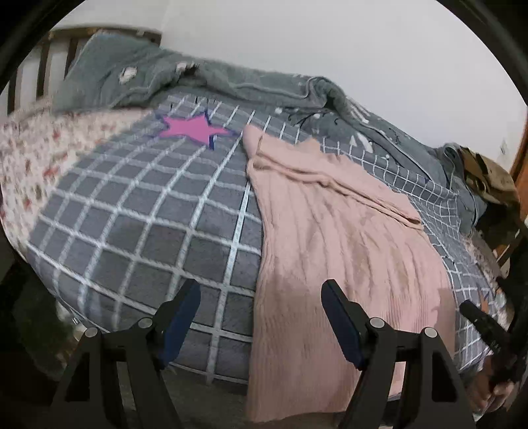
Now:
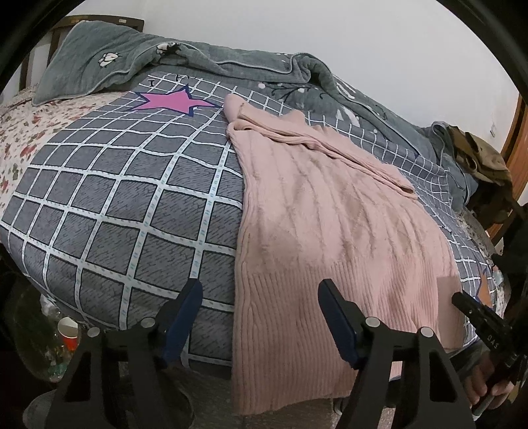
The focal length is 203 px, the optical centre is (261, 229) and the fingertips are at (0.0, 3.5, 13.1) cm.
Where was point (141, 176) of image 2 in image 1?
[170, 219]
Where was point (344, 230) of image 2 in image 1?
[348, 274]
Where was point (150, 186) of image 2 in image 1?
[180, 231]
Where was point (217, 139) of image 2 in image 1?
[238, 179]
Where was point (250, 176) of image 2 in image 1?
[268, 223]
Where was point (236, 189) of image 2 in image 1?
[256, 236]
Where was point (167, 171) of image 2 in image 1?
[194, 216]
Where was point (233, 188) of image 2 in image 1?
[253, 236]
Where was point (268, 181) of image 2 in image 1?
[285, 228]
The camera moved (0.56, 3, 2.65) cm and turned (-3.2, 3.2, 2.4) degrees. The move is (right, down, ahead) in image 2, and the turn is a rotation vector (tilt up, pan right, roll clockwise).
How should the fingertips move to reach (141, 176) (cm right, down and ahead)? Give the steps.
Same point in image 1: (170, 219)
Lens distortion: too large to triangulate
Depth by eye: about 14.5 cm
Right of the camera: about -10.1 cm
Down from the camera: about -4.5 cm
From the fingertips = (right, down, depth) - fingertips = (-10.1, -4.5, 14.5) - (0.0, 3.5, 13.1) = (-10.1, -8.0, 1.4) cm
Between the fingers? no
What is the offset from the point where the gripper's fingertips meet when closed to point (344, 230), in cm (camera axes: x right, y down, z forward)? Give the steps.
Same point in image 1: (348, 274)
Lens distortion: too large to triangulate
Depth by eye: about 16.1 cm
Right of the camera: about 7.0 cm
Down from the camera: about 0.0 cm
From the fingertips = (right, down, depth) - fingertips = (7.0, 0.0, 16.1) - (0.0, 3.5, 13.1) = (7.0, -3.5, 3.0) cm
Between the fingers? no
